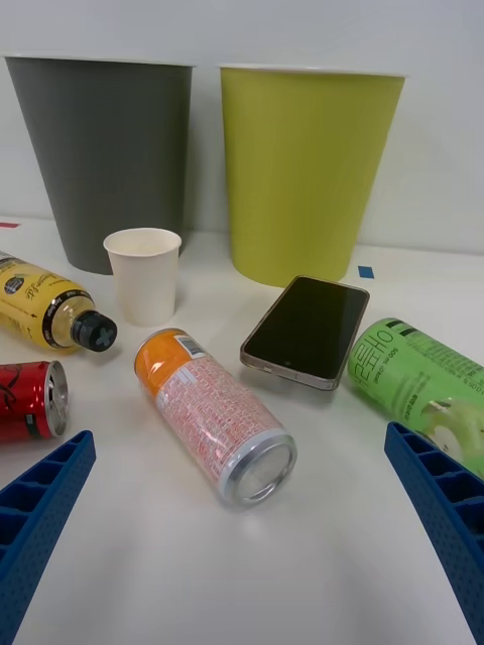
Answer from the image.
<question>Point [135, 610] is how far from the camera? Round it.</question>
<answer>19 cm.</answer>
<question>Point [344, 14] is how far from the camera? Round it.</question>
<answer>47 cm.</answer>
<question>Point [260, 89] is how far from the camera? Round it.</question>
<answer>37 cm.</answer>
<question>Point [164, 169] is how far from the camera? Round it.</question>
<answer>46 cm.</answer>
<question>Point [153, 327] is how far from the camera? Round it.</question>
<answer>40 cm.</answer>
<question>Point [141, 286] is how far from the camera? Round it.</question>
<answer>37 cm.</answer>
